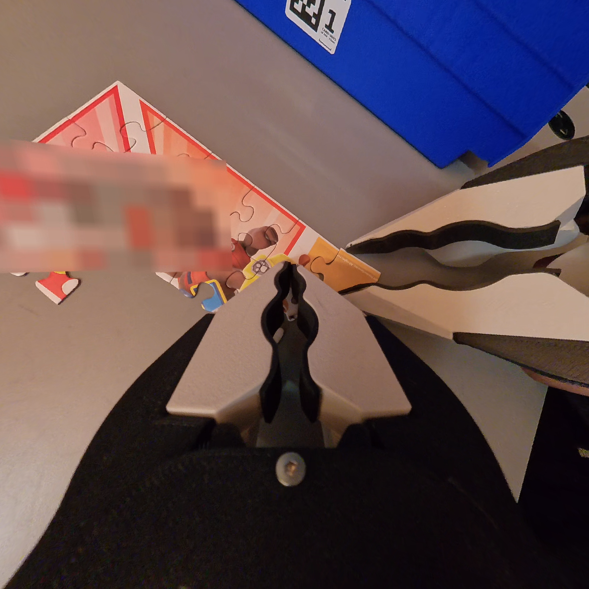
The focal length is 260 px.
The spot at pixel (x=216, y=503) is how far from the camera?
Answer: Around 4.5 centimetres.
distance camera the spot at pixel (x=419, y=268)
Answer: The camera is 17.6 centimetres from the spot at pixel (x=419, y=268).
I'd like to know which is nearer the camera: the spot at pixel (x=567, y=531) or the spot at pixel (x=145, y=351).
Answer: Closer: the spot at pixel (x=145, y=351)
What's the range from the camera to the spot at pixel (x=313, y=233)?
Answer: I'd say 16.3 centimetres.
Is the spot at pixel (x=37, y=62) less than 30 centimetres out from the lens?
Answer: yep
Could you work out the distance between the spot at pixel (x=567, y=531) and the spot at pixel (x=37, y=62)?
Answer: It's about 40.9 centimetres.
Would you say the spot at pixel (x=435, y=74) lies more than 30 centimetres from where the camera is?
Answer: nope
